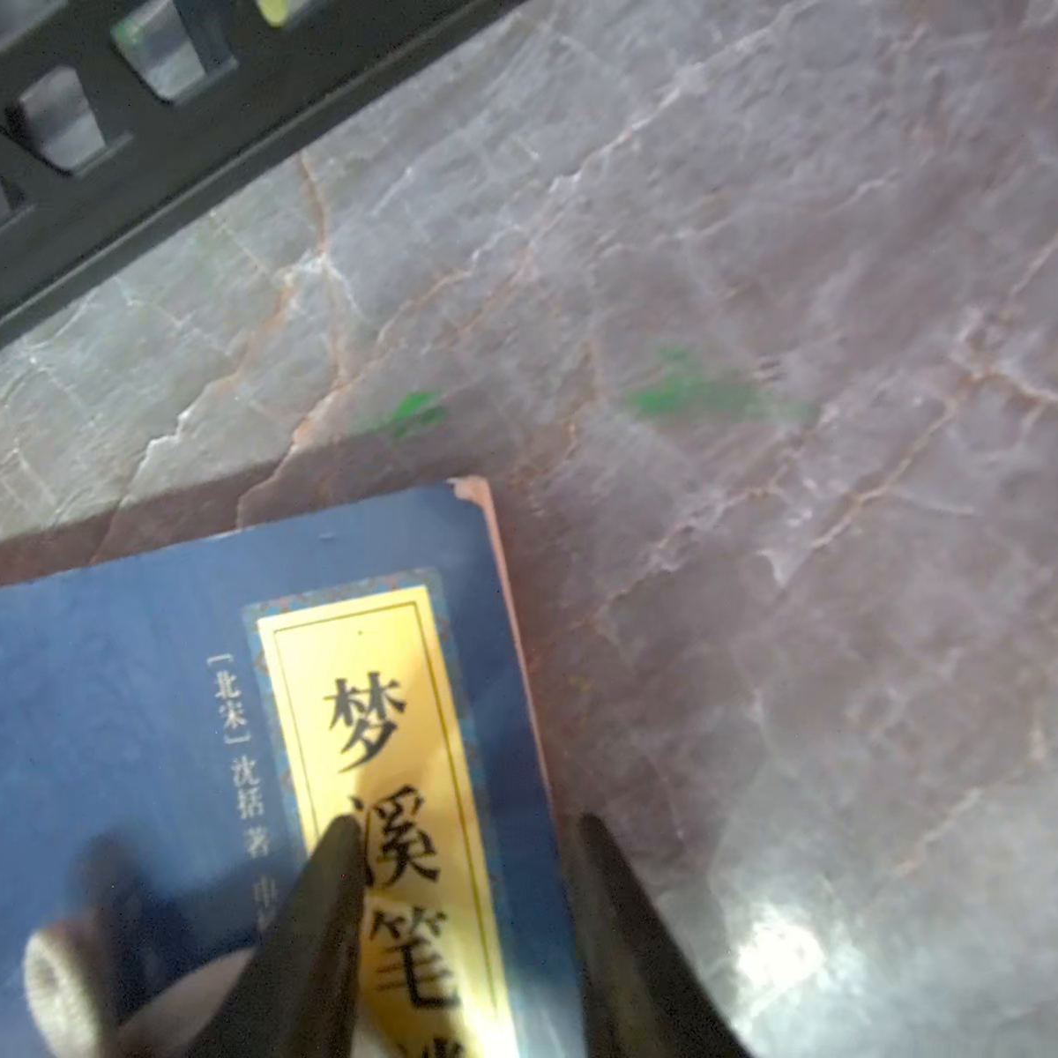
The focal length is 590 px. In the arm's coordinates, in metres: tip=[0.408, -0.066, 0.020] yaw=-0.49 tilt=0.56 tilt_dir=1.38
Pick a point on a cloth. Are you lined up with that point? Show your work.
Cloth: pixel (61, 990)
Going straight down, the gripper lands at: (470, 862)
Error right in the image ≈ -0.063 m
Error up in the image ≈ -0.019 m
Image right, in the arm's axes = (cos(yaw), sin(yaw)) = (cos(-0.49), sin(-0.49)) = (0.882, -0.471)
Image up, in the arm's axes = (-sin(yaw), cos(yaw)) = (0.471, 0.882)
Move = error right × image right + error up × image up = -0.063 × (0.882, -0.471) + (-0.019) × (0.471, 0.882) = (-0.065, 0.013) m
Goal = tip + move = (0.408, -0.066) + (-0.065, 0.013) = (0.343, -0.053) m
Distance to move = √((-0.065)² + 0.013²) = 0.066 m
Lined up (within 0.02 m)? 0.066 ≥ 0.02, so no
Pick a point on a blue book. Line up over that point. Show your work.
Blue book: pixel (70, 733)
Going straight down, the gripper lands at: (470, 862)
Error right in the image ≈ -0.074 m
Error up in the image ≈ 0.015 m
Image right, in the arm's axes = (cos(yaw), sin(yaw)) = (cos(-0.49), sin(-0.49)) = (0.882, -0.471)
Image up, in the arm's axes = (-sin(yaw), cos(yaw)) = (0.471, 0.882)
Move = error right × image right + error up × image up = -0.074 × (0.882, -0.471) + 0.015 × (0.471, 0.882) = (-0.058, 0.048) m
Goal = tip + move = (0.408, -0.066) + (-0.058, 0.048) = (0.350, -0.018) m
Distance to move = √((-0.058)² + 0.048²) = 0.075 m
Lined up already (within 0.02 m)? 0.075 ≥ 0.02, so no
